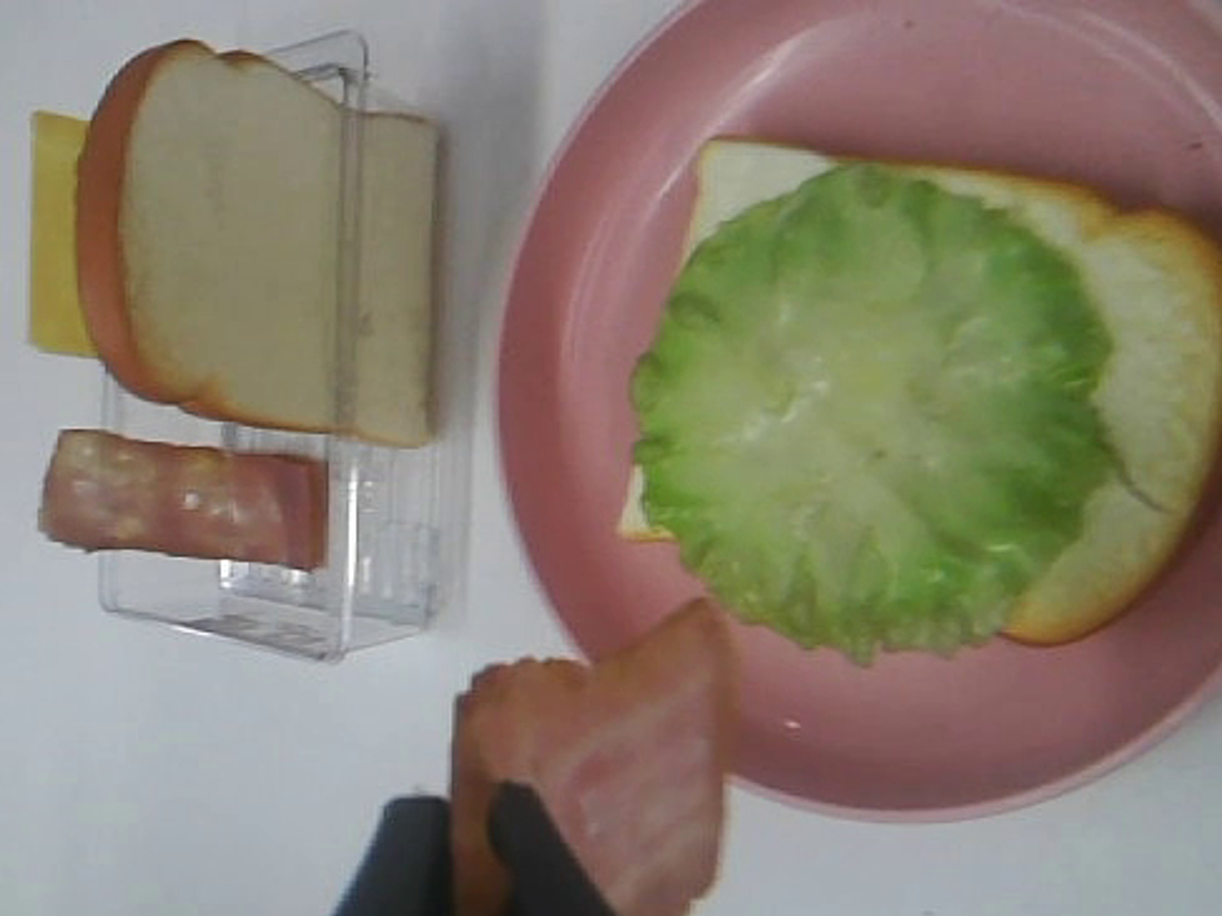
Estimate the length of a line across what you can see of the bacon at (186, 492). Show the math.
Actual size ≈ 4.1 cm
Edges: (180, 556), (192, 446)
Apparent size = √((192 - 180)² + (556 - 446)²) = 111 px
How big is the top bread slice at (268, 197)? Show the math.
Actual size ≈ 9.8 cm
Edges: (237, 420), (286, 72)
Apparent size = √((286 - 237)² + (420 - 72)²) = 351 px
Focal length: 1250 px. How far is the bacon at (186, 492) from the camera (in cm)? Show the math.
Depth = focal length × actual size / apparent size = 1250 × 4.1 / 111 = 46.2 cm
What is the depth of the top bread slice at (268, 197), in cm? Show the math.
Depth = focal length × actual size / apparent size = 1250 × 9.8 / 351 = 34.9 cm
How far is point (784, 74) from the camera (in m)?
0.319
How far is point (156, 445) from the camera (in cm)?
46.3
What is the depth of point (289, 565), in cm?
45.8
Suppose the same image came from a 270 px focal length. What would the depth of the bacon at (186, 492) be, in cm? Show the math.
Depth = focal length × actual size / apparent size = 270 × 4.1 / 111 = 10.0 cm
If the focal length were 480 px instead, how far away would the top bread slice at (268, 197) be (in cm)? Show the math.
Depth = focal length × actual size / apparent size = 480 × 9.8 / 351 = 13.4 cm
